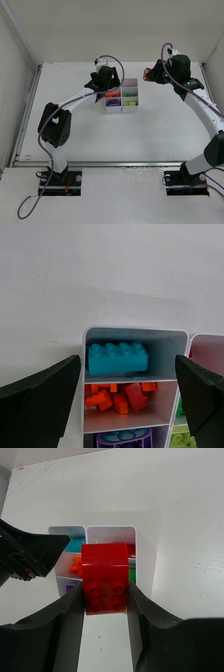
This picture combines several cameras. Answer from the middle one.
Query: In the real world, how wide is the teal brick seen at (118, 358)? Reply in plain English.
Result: roughly 3.5 cm
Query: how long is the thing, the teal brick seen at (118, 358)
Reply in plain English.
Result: close to 6.9 cm
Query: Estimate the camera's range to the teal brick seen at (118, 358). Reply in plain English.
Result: Its depth is about 20.3 cm.
